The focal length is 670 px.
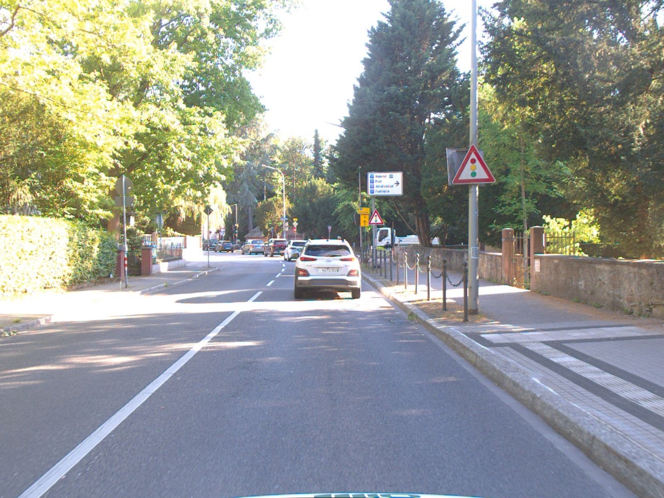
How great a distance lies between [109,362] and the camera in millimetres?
8514

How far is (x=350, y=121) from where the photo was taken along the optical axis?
41.7m

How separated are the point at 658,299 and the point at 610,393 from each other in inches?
224

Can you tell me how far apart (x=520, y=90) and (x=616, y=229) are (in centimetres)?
389

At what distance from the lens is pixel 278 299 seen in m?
17.4

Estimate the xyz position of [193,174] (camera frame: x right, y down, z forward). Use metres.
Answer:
(-7.11, -3.65, 34.35)

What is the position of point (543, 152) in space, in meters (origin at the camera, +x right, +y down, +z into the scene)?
(5.54, -2.39, 17.51)

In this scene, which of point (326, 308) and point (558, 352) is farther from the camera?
point (326, 308)

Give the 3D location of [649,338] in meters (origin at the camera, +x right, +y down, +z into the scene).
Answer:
(4.15, 1.11, 8.77)

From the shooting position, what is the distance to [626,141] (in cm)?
1317

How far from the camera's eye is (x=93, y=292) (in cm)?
1945

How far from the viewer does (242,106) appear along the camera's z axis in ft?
122

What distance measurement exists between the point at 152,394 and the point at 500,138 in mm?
22100

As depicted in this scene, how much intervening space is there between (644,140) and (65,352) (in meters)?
10.7

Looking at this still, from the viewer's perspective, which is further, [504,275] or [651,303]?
[504,275]

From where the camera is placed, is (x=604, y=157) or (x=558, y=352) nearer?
(x=558, y=352)

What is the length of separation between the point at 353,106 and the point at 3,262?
28.7 metres

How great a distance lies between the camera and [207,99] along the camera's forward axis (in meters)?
37.1

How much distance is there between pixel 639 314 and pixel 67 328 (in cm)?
1026

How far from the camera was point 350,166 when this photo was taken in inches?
1779

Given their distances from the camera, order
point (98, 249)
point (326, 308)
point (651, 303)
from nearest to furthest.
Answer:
point (651, 303)
point (326, 308)
point (98, 249)

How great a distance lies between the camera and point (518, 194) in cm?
3093

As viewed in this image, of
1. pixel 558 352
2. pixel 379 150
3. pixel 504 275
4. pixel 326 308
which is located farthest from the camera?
pixel 379 150
